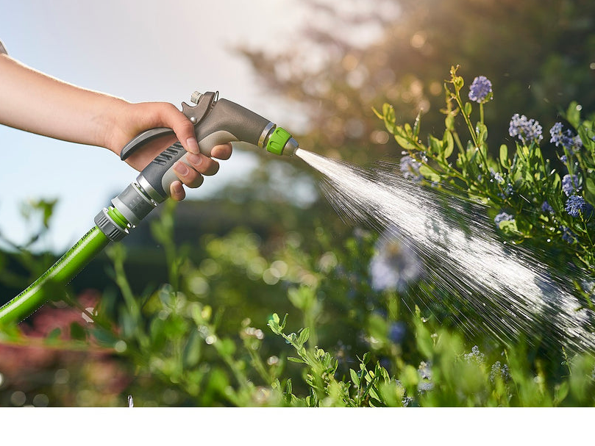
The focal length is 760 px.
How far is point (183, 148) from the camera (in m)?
0.736
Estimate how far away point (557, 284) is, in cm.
71.1
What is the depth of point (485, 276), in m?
0.769
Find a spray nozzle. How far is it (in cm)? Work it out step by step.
Pixel: (209, 136)
Edge pixels: (95, 217), (259, 115)
Size in pixels = sqrt((259 - 95)**2 + (217 - 115)**2) = 193 px
True size ~ 18.5 cm
Distance = focal length * true size / size in pixels = 760 * 18.5 / 193 = 72.8 cm
